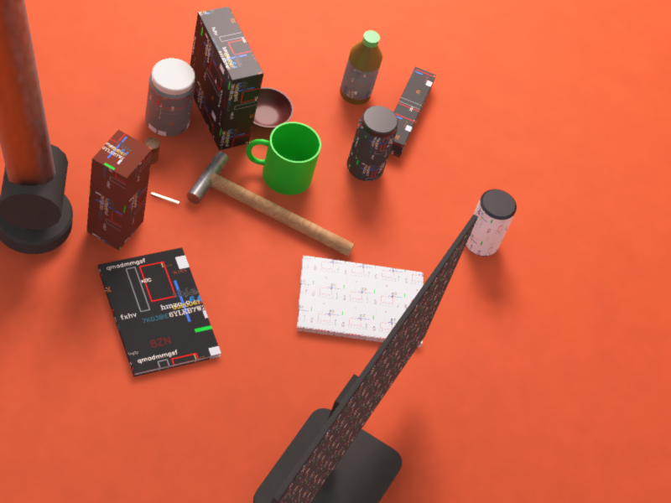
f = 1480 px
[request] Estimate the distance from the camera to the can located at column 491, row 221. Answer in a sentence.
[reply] The can located at column 491, row 221 sits 257 cm from the camera.
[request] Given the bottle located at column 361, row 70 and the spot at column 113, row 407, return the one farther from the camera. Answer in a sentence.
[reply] For the bottle located at column 361, row 70 versus the spot at column 113, row 407, the deeper object is the bottle located at column 361, row 70.
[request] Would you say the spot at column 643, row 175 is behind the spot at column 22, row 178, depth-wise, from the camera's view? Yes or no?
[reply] yes
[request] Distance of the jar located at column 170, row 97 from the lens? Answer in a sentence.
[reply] Relative to the camera, the jar located at column 170, row 97 sits at a depth of 259 cm.
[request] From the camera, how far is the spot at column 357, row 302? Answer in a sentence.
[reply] Looking through the camera, the spot at column 357, row 302 is about 254 cm away.
